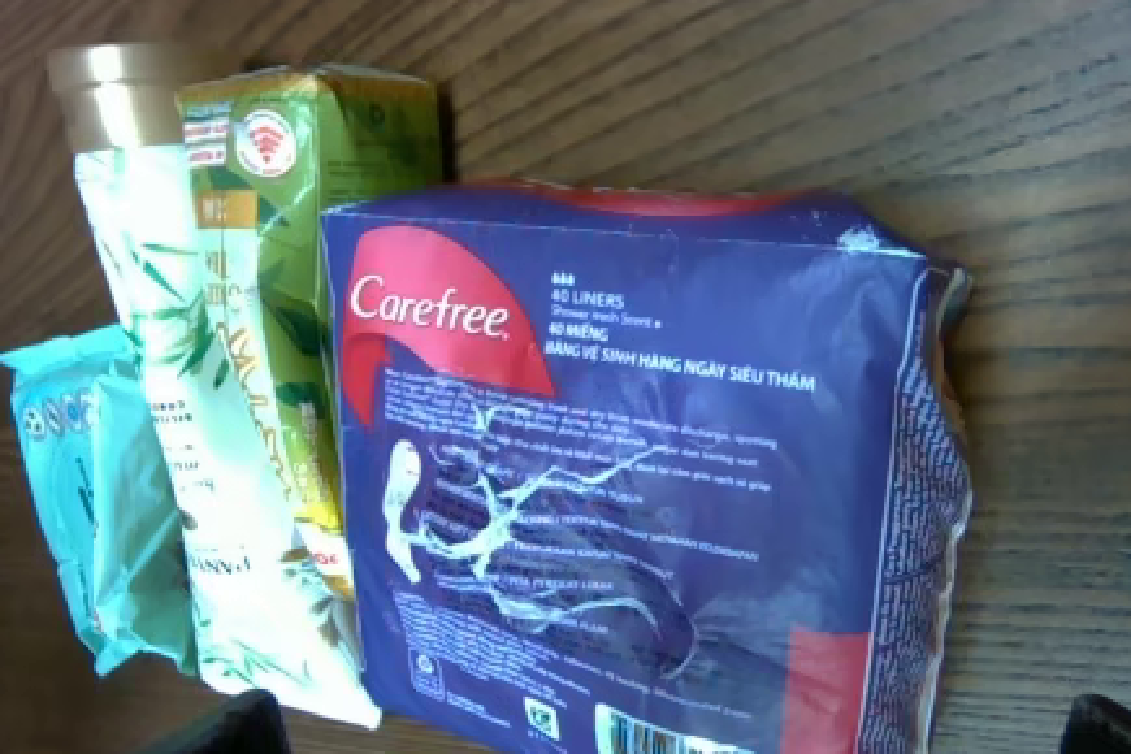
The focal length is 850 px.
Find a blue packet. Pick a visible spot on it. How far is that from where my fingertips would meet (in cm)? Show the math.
Where the fingertips would meet: pixel (666, 740), depth ≈ 9.5 cm
Blue packet: pixel (107, 510), depth ≈ 28.6 cm
Ahead = object depth − fingertip depth = 28.6 − 9.5 = 19.1 cm
Right of the fingertips ≈ -19.1 cm
Down from the fingertips ≈ -0.7 cm
Distance = √(ahead² + right² + down²) = √(19.1² + (-19.1)² + (-0.7)²) = 27.0 cm
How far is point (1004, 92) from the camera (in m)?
0.158
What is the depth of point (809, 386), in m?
0.128
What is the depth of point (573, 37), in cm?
19.8
